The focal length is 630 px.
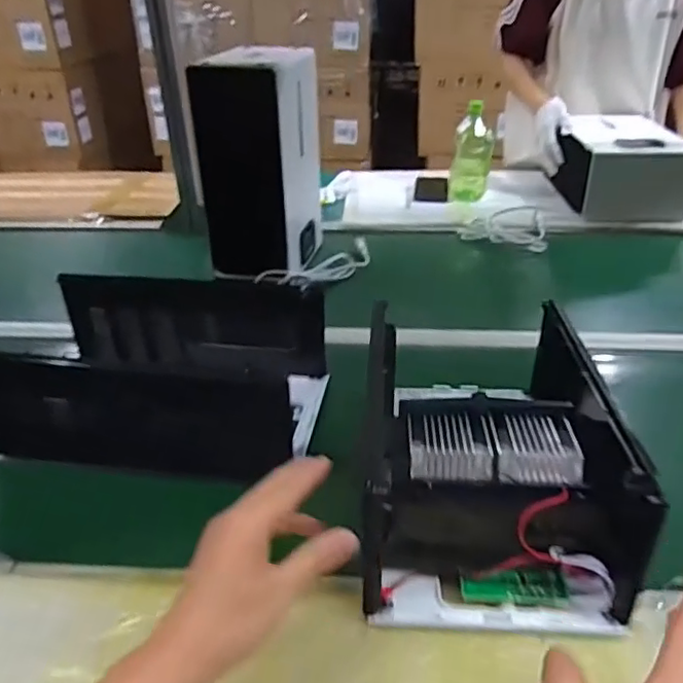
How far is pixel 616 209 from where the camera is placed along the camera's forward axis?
1215 millimetres

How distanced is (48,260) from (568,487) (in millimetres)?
1411

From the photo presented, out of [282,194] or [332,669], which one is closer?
[332,669]

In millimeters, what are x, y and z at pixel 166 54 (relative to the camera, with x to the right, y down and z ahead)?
(-298, -489, 1082)

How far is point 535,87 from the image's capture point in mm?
1465

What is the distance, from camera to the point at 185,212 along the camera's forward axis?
124.3cm

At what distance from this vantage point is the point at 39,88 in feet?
8.350

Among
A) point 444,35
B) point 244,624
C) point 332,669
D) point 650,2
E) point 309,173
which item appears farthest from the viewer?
point 444,35

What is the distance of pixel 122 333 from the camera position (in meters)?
0.812

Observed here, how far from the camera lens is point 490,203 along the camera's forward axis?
4.449 ft

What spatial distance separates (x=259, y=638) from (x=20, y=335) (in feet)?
2.299

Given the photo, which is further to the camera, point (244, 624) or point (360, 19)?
point (360, 19)

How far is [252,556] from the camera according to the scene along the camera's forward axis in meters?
0.388

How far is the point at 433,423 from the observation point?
542mm

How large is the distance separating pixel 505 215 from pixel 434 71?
1472mm

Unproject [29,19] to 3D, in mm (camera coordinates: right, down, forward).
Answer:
(-1110, -1146, 2268)

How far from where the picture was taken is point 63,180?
1503 mm

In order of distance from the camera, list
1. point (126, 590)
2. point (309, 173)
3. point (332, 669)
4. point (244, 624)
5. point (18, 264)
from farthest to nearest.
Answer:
point (18, 264)
point (309, 173)
point (126, 590)
point (332, 669)
point (244, 624)

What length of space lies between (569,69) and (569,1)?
0.133m

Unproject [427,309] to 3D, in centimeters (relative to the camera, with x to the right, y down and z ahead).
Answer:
(18.6, -7.0, 135.2)

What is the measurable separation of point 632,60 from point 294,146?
0.825m

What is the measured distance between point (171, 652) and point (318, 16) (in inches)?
95.80

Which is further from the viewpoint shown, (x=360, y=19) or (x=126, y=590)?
(x=360, y=19)
